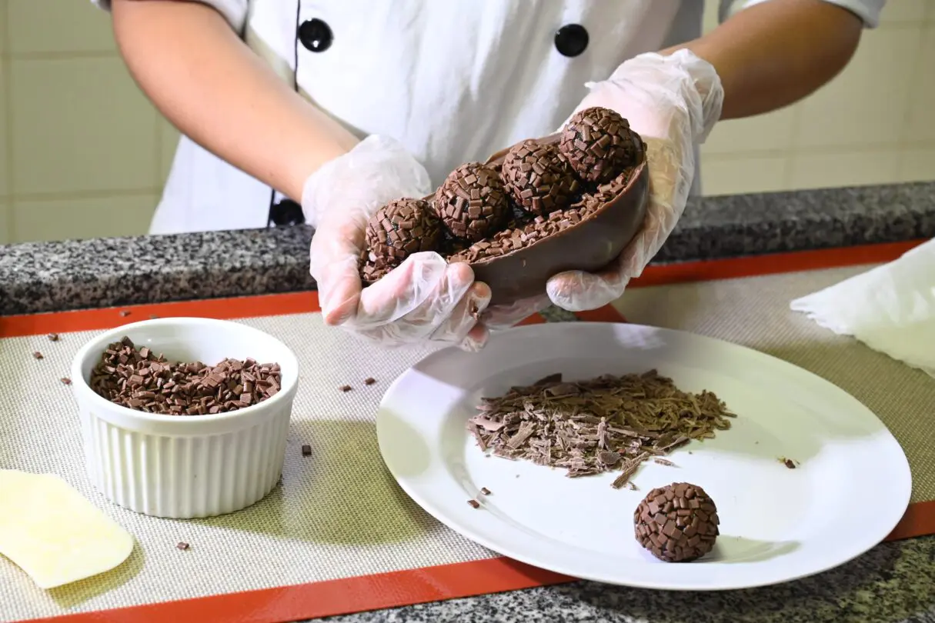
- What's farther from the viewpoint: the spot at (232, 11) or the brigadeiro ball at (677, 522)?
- the spot at (232, 11)
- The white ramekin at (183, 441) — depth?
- ~68.5 cm
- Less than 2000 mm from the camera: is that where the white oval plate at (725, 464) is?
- yes
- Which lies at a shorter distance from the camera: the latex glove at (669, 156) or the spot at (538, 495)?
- the spot at (538, 495)
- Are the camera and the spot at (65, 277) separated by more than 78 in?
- no
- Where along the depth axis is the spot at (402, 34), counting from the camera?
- ~96.1 cm
